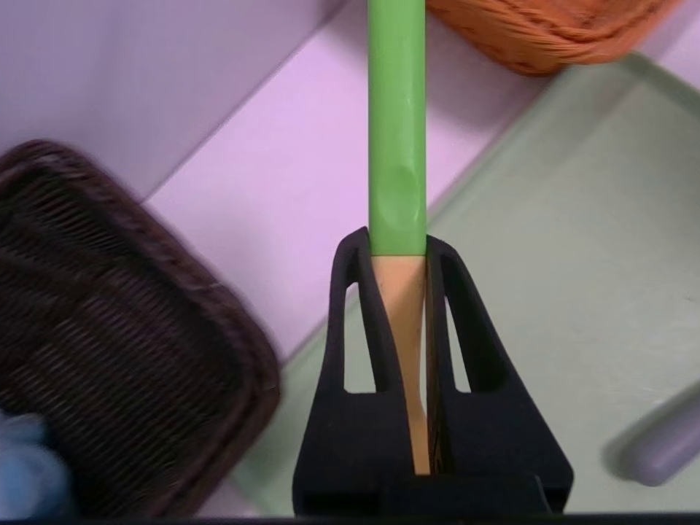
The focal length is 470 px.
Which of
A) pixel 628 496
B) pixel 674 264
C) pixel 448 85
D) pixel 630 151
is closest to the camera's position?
pixel 628 496

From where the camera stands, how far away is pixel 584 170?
0.307 metres

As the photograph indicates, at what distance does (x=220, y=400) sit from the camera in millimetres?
300

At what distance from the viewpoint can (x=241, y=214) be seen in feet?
1.143

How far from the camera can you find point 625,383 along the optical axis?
272 millimetres

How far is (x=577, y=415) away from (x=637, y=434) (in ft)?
0.111

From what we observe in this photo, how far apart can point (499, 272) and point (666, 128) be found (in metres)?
0.149

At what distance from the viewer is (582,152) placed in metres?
0.310

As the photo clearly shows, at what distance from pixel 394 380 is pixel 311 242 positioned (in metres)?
0.263

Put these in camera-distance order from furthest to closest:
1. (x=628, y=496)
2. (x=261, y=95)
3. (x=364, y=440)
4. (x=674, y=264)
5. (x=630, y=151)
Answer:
1. (x=261, y=95)
2. (x=630, y=151)
3. (x=674, y=264)
4. (x=628, y=496)
5. (x=364, y=440)

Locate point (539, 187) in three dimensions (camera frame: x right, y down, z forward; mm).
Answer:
(126, -50, 310)

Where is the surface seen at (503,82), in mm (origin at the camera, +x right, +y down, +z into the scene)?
(111, -129, 335)

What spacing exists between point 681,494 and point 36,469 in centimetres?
34.9

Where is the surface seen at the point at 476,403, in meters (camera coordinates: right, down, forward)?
(0.019, 0.021, 0.069)

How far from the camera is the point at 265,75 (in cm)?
36.2

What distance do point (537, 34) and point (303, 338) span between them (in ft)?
0.738

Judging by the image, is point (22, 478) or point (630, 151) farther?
point (630, 151)

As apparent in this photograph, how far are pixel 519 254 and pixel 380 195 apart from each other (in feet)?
0.728

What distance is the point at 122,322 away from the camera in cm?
32.5

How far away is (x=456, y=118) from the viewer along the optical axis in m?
0.335

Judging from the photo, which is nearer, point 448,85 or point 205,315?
point 205,315

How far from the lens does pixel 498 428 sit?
0.065m

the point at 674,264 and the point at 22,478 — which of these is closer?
the point at 22,478
